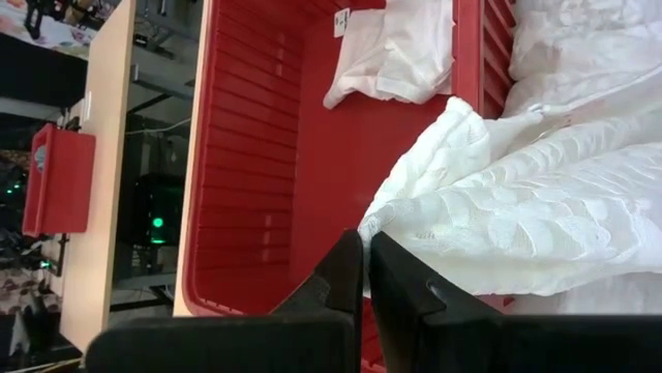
Input: Please determine how far apart the spot at 407,115 and the spot at 228,126 are. Measure in cm.
Output: ~28.9 centimetres.
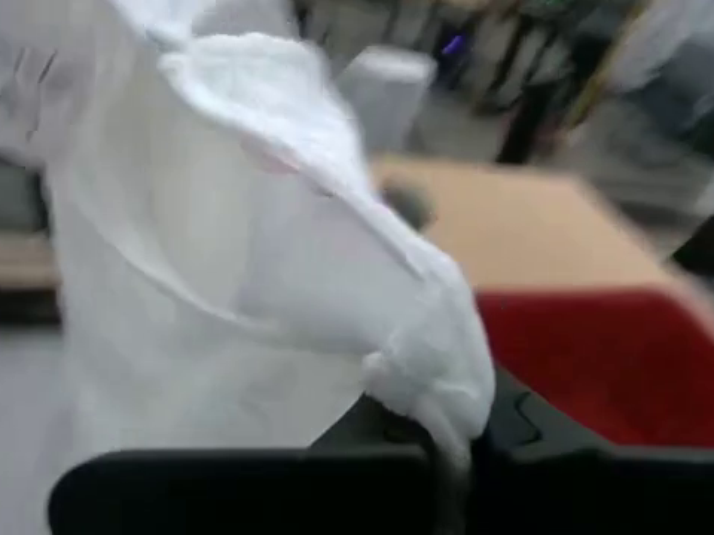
Input: Please determine how far apart the spot at 537,364 and the spot at 673,404 are. Measure in cm.
Output: ~19.6 centimetres.
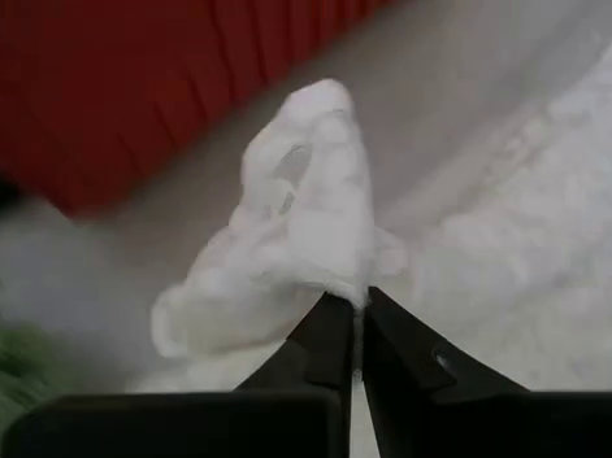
Input: Please determine how far apart the spot at 478,100 and the spot at 0,241 are. Measure in cm.
Output: ~43.1 centimetres.
